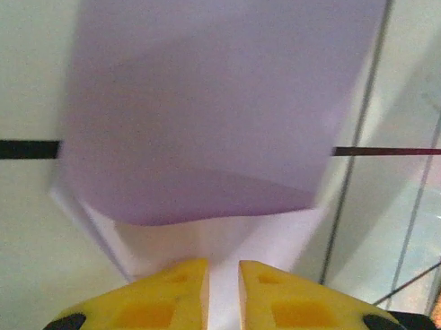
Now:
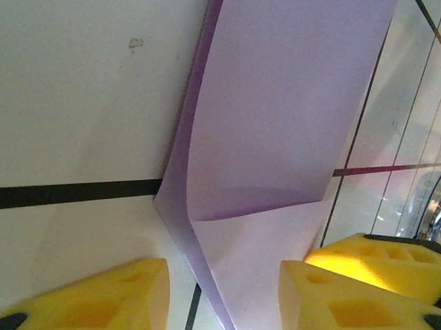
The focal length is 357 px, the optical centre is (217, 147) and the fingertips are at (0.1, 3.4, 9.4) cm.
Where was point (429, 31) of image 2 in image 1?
out of view
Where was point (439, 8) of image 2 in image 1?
out of view
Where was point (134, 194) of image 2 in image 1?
[18, 156]
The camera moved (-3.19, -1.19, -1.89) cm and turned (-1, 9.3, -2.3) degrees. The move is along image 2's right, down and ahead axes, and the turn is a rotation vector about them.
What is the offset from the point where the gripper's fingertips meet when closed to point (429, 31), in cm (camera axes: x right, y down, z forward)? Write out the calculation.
Same point in image 1: out of view, so can't triangulate
Estimated depth: about 23.3 cm
Right of the camera: about 14.0 cm
Down from the camera: about -7.7 cm
Offset = (right, down, depth) - fingertips = (14.0, -7.7, 23.3) - (0.1, 3.4, 9.4) = (13.9, -11.1, 13.9) cm
If I closed now, would that point be between the fingertips? no
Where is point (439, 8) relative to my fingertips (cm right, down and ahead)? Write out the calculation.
Same point in image 1: out of view, so can't triangulate
Estimated depth: about 23.6 cm
Right of the camera: about 14.9 cm
Down from the camera: about -9.3 cm
Offset = (right, down, depth) - fingertips = (14.9, -9.3, 23.6) - (0.1, 3.4, 9.4) = (14.8, -12.7, 14.2) cm
If I closed now, would that point be between the fingertips? no
